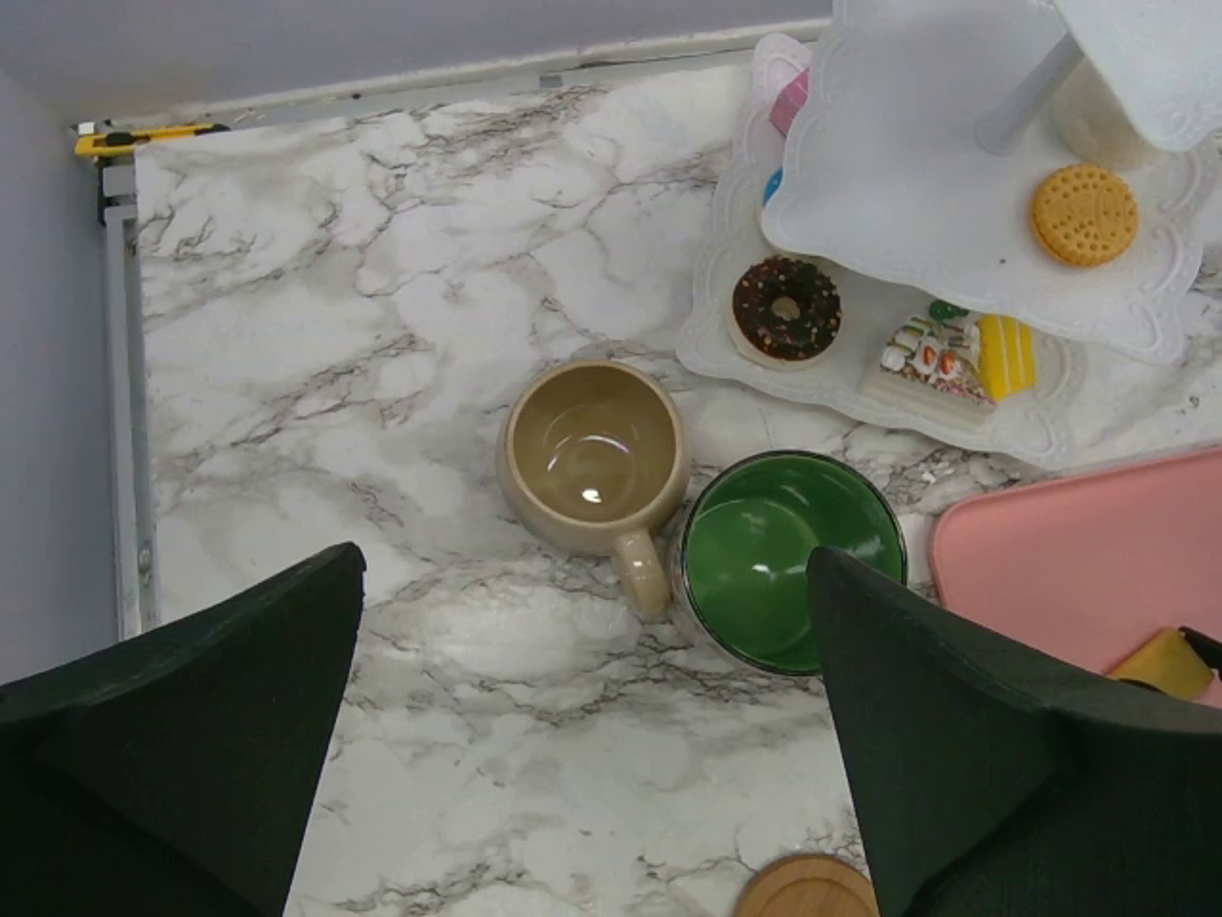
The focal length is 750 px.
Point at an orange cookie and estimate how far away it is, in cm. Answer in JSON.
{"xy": [1083, 213], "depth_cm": 34.4}
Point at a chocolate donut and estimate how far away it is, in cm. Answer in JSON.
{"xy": [787, 308], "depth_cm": 45.2}
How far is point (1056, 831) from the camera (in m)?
0.066
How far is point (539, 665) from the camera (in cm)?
42.5
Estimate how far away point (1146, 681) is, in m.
0.427
